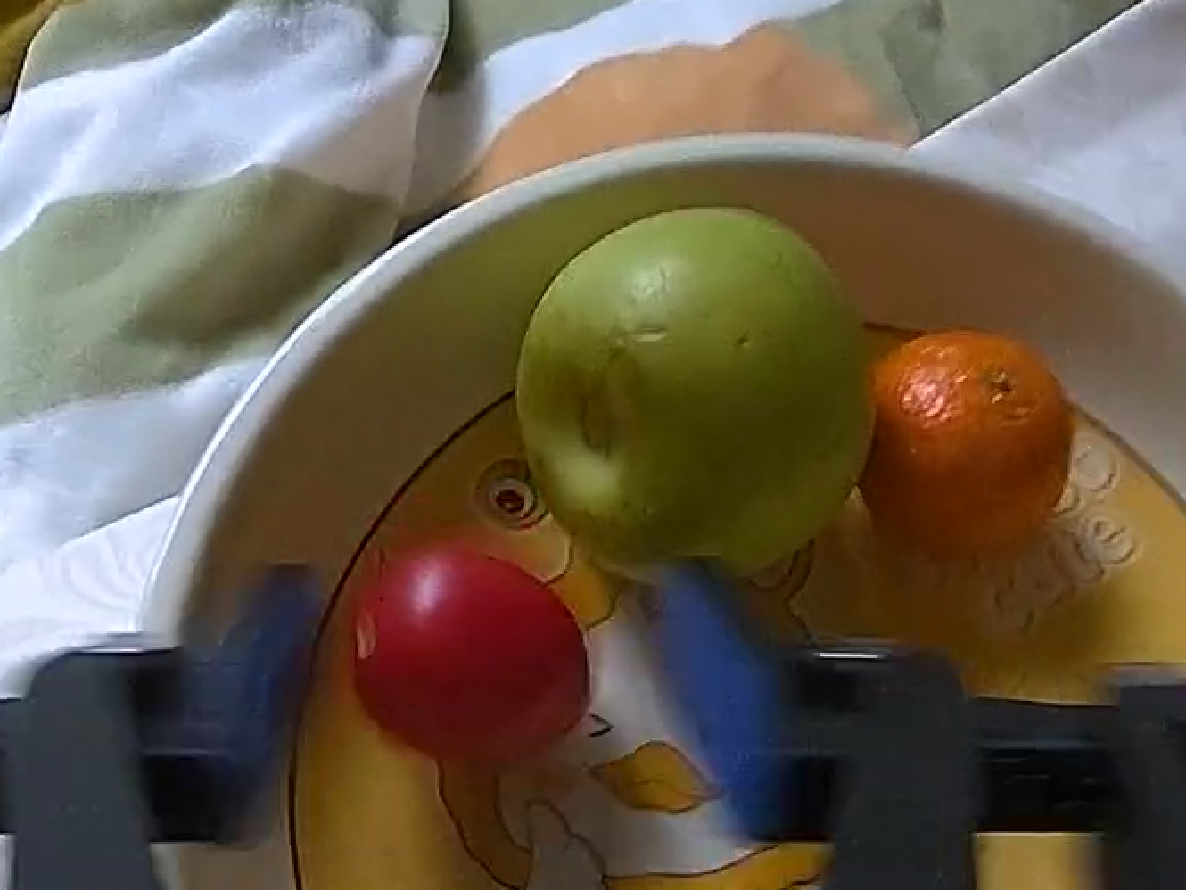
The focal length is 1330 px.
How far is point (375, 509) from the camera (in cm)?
19.1
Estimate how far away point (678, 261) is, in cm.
17.1
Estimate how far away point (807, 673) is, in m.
0.10
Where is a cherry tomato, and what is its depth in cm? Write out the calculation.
Position in the image: (468, 653)
Edge pixels: (354, 653), (585, 653)
Size in pixels = 585 − 354 = 231 px
Real size ≈ 2.9 cm
Depth = focal length × real size ÷ size in pixels = 1330 × 2.9 ÷ 231 = 16.7 cm
